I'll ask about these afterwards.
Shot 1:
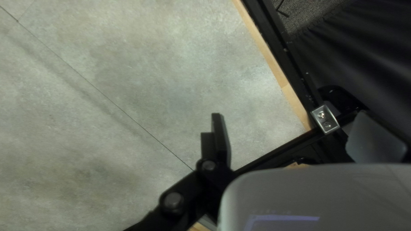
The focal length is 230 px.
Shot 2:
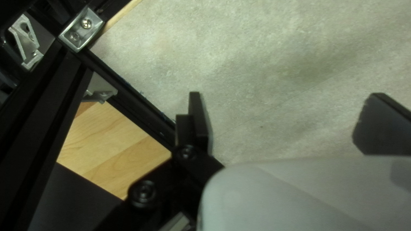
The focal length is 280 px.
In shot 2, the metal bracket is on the left.
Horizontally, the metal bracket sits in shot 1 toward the right.
